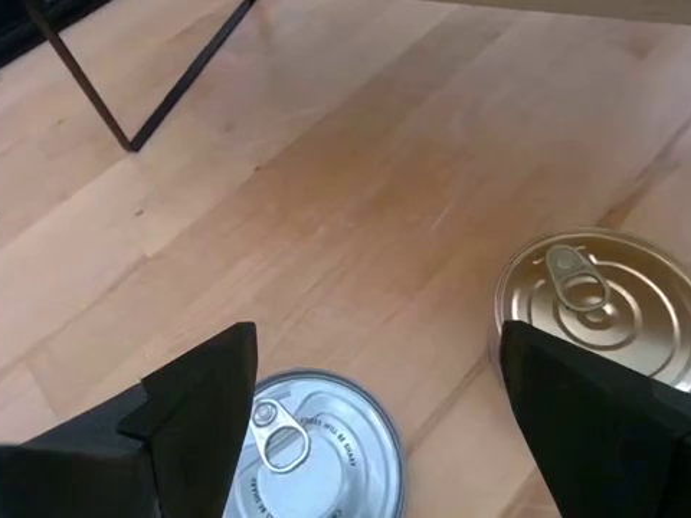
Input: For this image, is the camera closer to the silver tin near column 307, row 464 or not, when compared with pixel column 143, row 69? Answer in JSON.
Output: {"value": true}
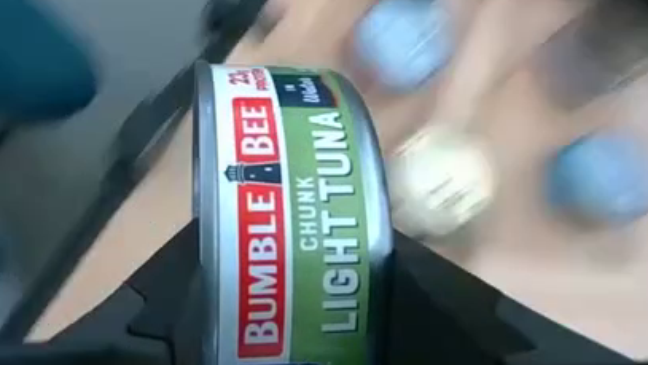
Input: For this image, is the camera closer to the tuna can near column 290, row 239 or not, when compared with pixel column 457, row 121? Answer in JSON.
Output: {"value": true}
